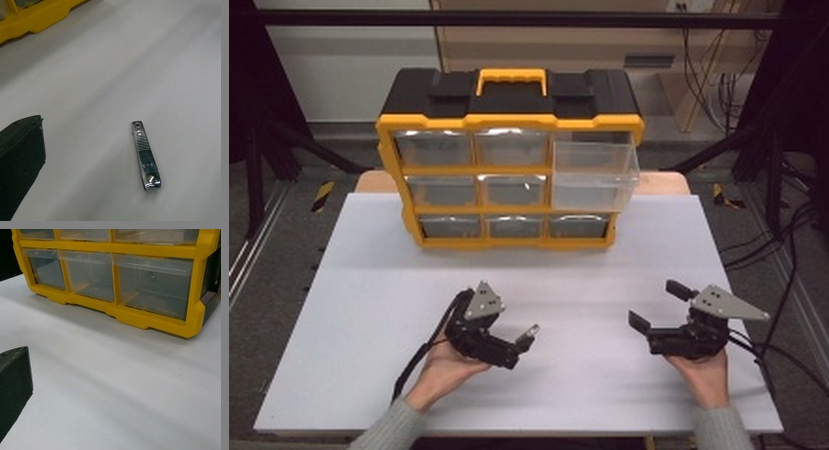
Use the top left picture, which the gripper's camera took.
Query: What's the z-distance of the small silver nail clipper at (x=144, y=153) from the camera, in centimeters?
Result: Approx. 14.6 centimeters.
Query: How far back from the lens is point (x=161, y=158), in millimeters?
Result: Approx. 153 millimeters.
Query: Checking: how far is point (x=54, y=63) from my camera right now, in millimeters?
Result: Approx. 211 millimeters.
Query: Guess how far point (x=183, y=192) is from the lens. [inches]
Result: Approx. 5.5 inches.
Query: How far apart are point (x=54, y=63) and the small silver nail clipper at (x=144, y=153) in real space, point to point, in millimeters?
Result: Approx. 134 millimeters.
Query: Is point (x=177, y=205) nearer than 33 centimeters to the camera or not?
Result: Yes.
